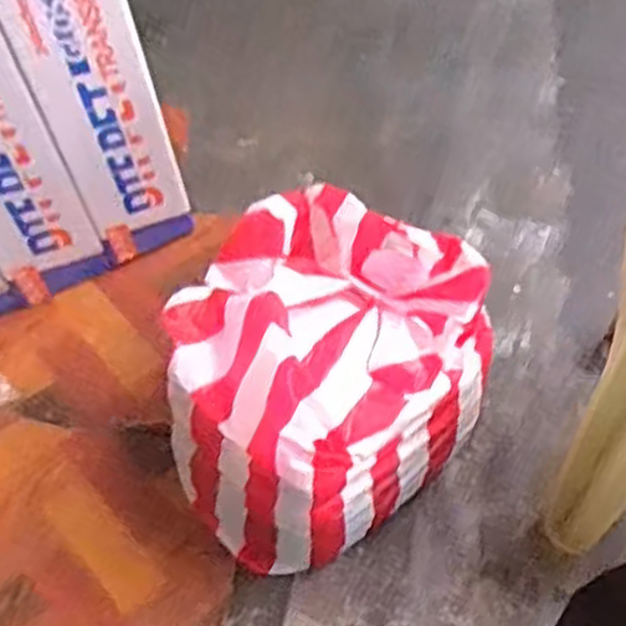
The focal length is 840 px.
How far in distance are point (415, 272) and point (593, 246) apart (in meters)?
0.45

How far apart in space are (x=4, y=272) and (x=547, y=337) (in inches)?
34.56

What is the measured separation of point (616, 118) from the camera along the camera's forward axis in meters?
1.66

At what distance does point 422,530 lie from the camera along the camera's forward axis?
1200 mm

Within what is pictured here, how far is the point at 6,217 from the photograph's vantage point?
134.7cm

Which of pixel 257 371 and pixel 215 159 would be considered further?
pixel 215 159

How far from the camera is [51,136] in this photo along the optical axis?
1.29 meters

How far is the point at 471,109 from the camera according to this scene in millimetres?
1731

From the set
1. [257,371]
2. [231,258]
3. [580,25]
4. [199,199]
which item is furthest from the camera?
[580,25]

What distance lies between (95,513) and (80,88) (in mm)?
604

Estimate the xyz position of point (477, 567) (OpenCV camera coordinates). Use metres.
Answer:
(0.239, 0.369, 1.161)

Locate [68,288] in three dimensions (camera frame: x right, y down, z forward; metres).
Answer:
(-0.404, -0.028, 1.518)

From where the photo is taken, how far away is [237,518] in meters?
1.16

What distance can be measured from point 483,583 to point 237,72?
46.62 inches

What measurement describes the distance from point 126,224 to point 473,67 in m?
0.80

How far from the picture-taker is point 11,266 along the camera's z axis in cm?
142.6

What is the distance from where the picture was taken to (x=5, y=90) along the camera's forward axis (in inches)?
47.36

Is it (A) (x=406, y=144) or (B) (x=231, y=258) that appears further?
(A) (x=406, y=144)

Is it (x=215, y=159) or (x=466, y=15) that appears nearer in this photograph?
(x=215, y=159)

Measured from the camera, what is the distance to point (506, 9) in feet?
6.21

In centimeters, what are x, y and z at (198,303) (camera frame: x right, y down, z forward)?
(-14.8, -0.4, 117.0)

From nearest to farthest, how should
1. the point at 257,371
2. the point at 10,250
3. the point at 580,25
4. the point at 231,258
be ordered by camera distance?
1. the point at 257,371
2. the point at 231,258
3. the point at 10,250
4. the point at 580,25

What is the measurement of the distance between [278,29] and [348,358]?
1081 mm
